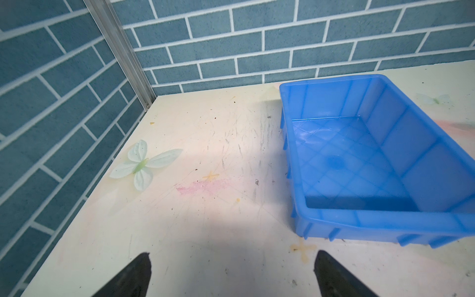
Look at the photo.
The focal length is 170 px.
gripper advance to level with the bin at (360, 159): 125 mm.
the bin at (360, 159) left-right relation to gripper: Right.
